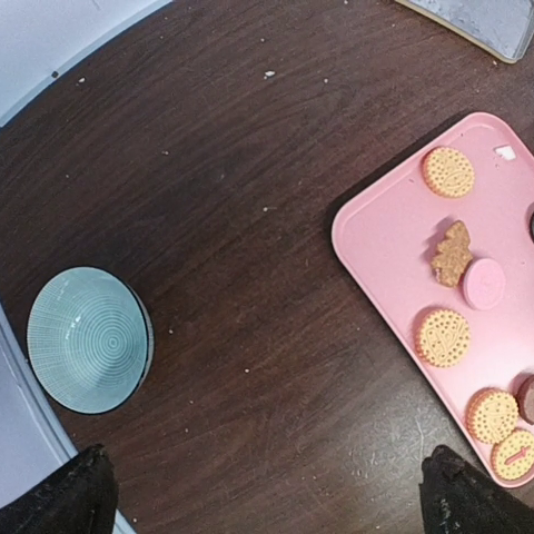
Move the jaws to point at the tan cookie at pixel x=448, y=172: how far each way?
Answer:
Move the gripper 0.156 m to the right and 0.051 m up.
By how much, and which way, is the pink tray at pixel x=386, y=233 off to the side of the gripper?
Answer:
For the pink tray: 0.098 m to the right.
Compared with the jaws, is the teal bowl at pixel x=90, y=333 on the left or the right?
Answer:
Left, no doubt.
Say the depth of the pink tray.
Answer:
Maybe 0.298 m.
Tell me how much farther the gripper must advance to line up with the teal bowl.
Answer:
Approx. 0.178 m.
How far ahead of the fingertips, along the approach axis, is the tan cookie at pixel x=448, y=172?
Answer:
Around 0.240 m to go.
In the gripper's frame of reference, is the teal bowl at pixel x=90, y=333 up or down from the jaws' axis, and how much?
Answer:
For the arm to point straight at the teal bowl at pixel x=90, y=333, its up/down shift in the tool frame is 0.073 m down.
